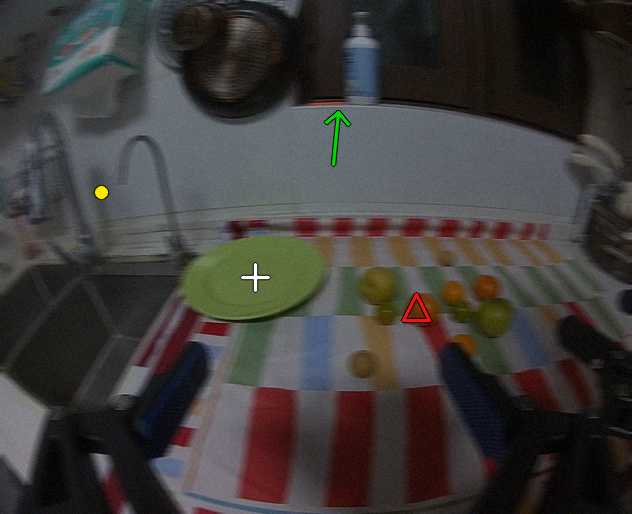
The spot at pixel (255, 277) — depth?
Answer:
about 42.3 cm
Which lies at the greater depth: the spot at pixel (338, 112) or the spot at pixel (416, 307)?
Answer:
the spot at pixel (338, 112)
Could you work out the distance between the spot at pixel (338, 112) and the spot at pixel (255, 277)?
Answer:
about 31.8 cm
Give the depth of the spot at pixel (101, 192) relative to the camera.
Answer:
about 53.3 cm
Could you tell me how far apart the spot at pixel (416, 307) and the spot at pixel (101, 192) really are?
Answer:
about 73.4 cm
